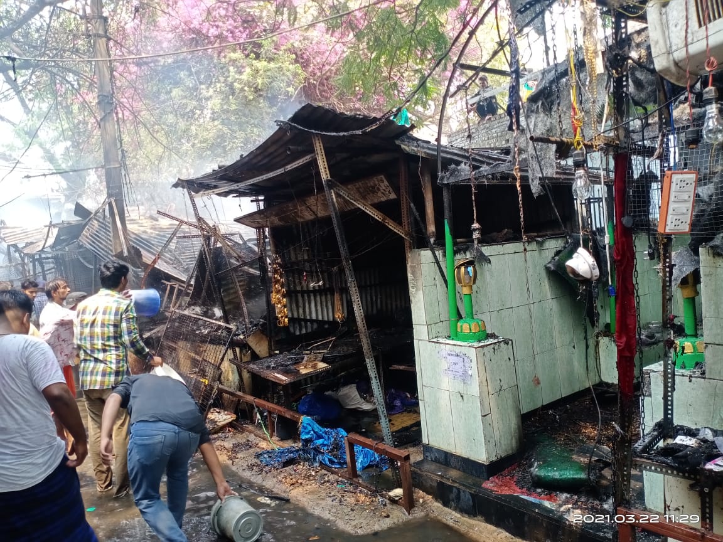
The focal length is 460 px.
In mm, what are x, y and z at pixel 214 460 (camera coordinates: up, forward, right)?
(-1705, 4164, -1320)

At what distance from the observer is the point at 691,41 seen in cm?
351

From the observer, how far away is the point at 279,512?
5238 mm

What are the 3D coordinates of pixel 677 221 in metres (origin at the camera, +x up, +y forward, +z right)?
(0.33, 3.14, 2.14)

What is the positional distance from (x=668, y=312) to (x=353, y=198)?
3.55m

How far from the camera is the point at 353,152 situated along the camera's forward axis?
6.04 m

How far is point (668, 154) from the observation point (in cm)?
423

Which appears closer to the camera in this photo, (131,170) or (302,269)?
(302,269)

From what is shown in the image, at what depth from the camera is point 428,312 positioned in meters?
5.64

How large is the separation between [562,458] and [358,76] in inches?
305

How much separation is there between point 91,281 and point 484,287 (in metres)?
14.3

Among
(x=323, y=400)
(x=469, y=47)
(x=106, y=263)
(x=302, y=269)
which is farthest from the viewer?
(x=469, y=47)

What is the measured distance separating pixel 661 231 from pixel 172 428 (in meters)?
3.96

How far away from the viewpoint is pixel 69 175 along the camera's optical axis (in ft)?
99.6

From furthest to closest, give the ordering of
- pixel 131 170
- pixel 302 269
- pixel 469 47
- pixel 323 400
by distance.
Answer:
pixel 131 170, pixel 469 47, pixel 302 269, pixel 323 400

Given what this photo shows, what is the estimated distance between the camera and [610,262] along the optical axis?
6984 millimetres

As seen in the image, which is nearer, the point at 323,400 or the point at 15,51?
the point at 323,400

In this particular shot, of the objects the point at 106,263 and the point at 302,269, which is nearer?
the point at 106,263

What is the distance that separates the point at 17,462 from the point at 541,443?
5.50 m

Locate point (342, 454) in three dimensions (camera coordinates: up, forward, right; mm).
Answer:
(-2550, 6422, -257)

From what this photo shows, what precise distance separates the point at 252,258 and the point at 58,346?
467 cm

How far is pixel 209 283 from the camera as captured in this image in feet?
33.2

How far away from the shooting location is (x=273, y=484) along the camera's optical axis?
5.95 metres
